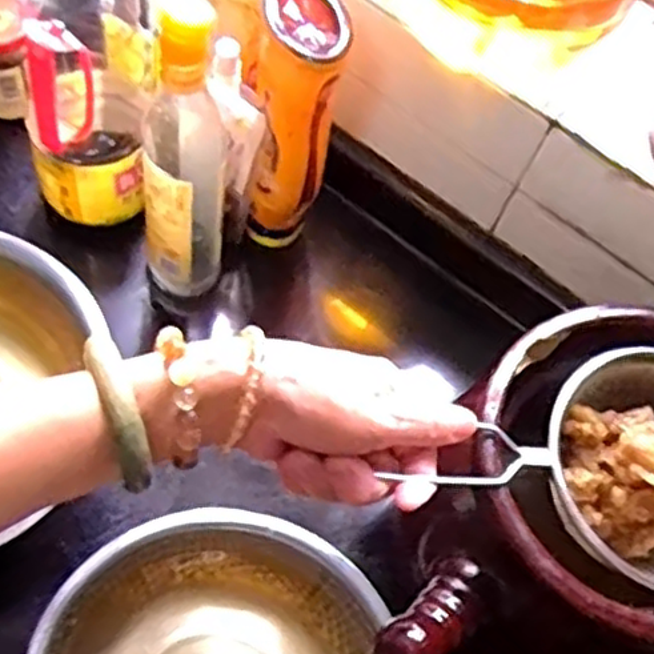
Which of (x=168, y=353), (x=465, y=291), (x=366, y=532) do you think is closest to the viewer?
(x=168, y=353)

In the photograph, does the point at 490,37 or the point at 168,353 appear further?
the point at 490,37

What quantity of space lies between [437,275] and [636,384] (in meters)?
0.322

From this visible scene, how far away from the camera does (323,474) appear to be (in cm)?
41.6

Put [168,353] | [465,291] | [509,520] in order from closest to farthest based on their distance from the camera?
[168,353] < [509,520] < [465,291]

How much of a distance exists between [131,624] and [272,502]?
0.147 meters

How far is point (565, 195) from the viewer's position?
2.233 ft

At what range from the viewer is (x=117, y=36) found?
0.687 metres

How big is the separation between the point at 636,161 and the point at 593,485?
0.250 m

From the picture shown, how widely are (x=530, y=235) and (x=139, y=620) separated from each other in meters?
0.429

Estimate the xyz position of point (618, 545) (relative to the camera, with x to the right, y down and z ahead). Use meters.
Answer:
(0.164, 0.125, 0.501)

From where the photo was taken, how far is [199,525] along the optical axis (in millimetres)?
561

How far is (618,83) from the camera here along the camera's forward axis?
65.6cm

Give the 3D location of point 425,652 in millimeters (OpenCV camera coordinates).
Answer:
(51, 169, 438)

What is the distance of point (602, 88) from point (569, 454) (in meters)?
0.283

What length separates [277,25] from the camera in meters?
0.582

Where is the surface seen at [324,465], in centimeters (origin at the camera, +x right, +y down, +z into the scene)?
(-0.2, 6.8, 41.5)

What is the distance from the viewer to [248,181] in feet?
2.286

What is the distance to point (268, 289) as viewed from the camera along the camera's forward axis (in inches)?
31.56

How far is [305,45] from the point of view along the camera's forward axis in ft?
1.924

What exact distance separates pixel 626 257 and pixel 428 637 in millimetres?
352

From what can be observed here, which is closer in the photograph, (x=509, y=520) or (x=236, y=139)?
(x=509, y=520)

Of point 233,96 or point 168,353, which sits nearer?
point 168,353
